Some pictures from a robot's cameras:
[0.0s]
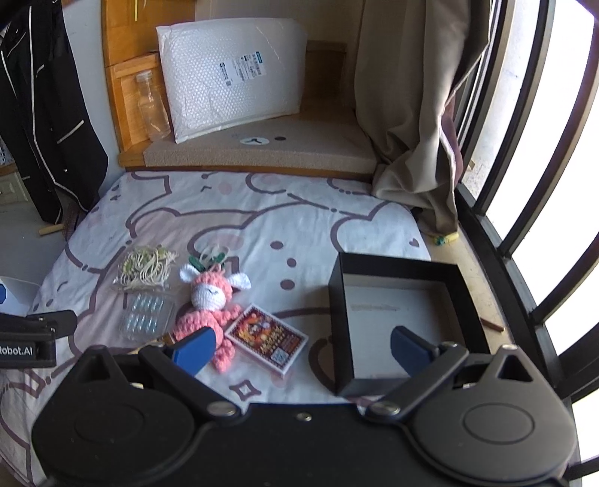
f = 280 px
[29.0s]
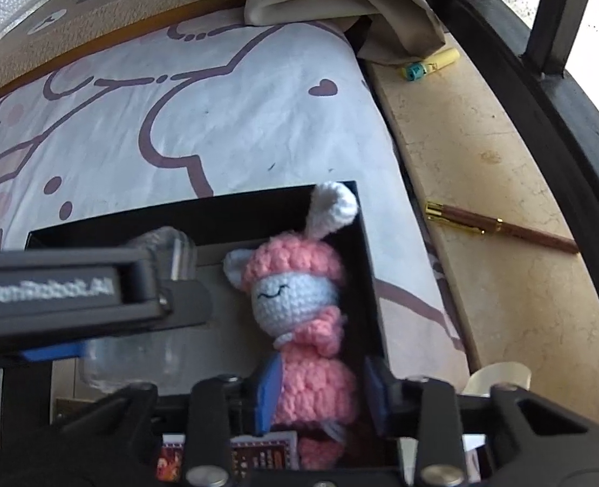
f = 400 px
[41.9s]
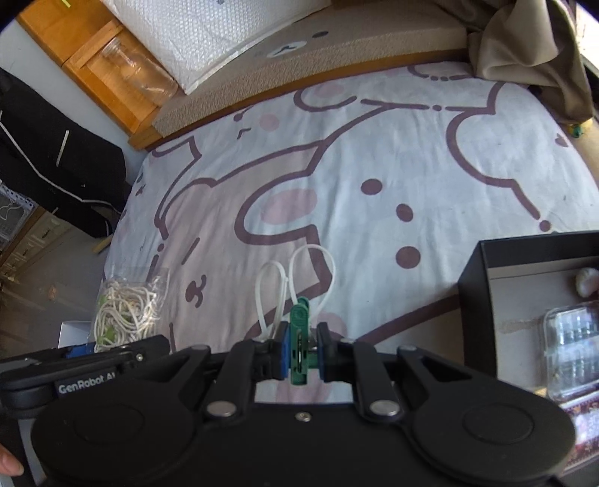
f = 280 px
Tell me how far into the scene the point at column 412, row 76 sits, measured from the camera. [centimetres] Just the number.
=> 30.9
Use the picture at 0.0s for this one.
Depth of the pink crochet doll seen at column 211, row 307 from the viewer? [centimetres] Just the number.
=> 33.1
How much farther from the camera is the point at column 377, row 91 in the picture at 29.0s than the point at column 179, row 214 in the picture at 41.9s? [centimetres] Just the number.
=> 7.1
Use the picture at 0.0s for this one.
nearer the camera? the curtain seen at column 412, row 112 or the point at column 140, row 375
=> point at column 140, row 375
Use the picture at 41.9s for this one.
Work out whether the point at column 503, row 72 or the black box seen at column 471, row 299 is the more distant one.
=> point at column 503, row 72
